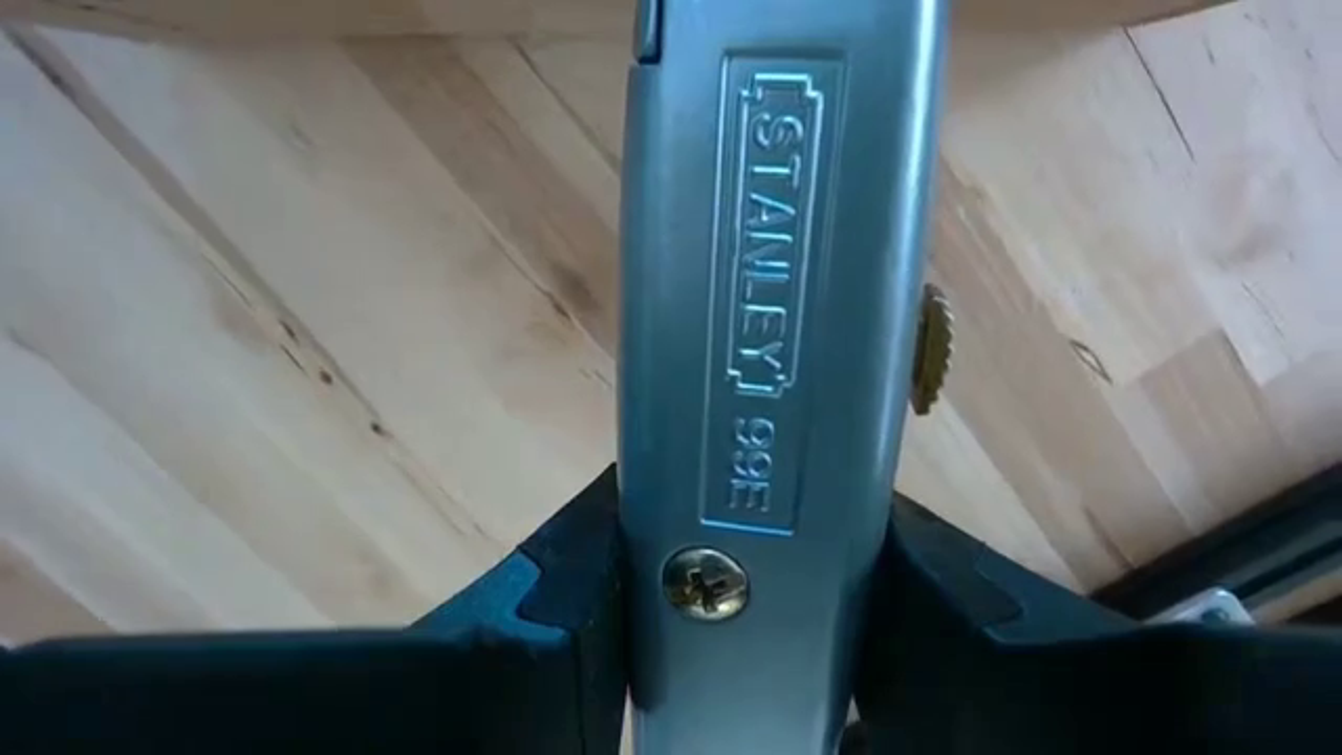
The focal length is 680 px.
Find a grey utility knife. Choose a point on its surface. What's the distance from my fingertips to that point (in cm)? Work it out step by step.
Where the fingertips would meet: at (735, 491), depth: about 10.9 cm
Grey utility knife: at (781, 126), depth: about 6.0 cm
Forward = object depth - fingertip depth = 6.0 - 10.9 = -4.9 cm
Right of the fingertips: about -0.1 cm
Down from the fingertips: about -4.1 cm
Straight-line distance = sqrt(forward^2 + right^2 + down^2) = sqrt((-4.9)^2 + (-0.1)^2 + (-4.1)^2) = 6.4 cm
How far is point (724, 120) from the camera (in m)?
0.061
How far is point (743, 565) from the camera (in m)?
0.073
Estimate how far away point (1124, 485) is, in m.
0.249
